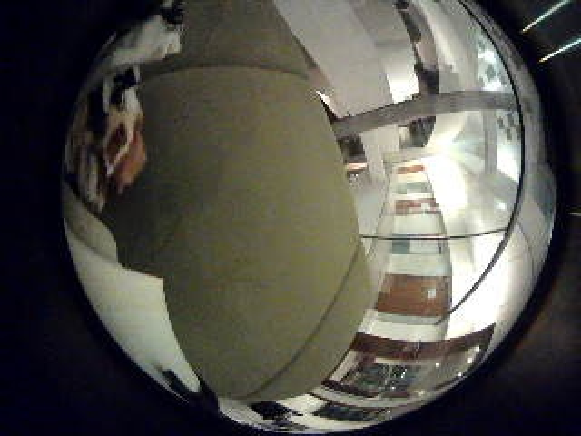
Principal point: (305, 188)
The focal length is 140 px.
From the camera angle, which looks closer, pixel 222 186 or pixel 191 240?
pixel 191 240

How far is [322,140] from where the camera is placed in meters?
0.32

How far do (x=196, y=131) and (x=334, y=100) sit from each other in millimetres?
5549

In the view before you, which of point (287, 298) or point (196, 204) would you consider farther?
point (287, 298)

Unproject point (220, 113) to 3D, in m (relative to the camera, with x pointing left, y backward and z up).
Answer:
(0.107, -0.137, 0.087)

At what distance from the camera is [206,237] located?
0.378 ft

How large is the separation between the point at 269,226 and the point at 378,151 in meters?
5.27

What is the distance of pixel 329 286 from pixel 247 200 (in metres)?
0.30

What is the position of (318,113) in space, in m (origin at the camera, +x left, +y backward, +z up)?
(-0.029, -0.327, 0.183)

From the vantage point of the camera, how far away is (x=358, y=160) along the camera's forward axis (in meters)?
6.42

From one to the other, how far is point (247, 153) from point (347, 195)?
1.084 feet

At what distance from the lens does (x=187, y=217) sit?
0.10 metres

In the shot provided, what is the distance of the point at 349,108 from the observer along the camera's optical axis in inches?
167.76

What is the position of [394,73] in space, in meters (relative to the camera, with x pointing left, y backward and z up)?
(-2.786, -3.007, 3.537)

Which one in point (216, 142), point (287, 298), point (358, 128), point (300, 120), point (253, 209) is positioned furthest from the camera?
point (358, 128)

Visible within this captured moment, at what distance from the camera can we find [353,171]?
6.54 m

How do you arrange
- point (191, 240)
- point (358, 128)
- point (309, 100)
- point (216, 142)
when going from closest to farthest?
point (191, 240), point (216, 142), point (309, 100), point (358, 128)

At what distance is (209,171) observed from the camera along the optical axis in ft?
0.41

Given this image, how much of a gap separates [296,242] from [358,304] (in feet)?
1.86

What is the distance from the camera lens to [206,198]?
0.396 ft

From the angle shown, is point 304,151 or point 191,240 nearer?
point 191,240

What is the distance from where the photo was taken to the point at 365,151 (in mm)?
4815

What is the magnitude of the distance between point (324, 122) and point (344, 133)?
483.4 centimetres
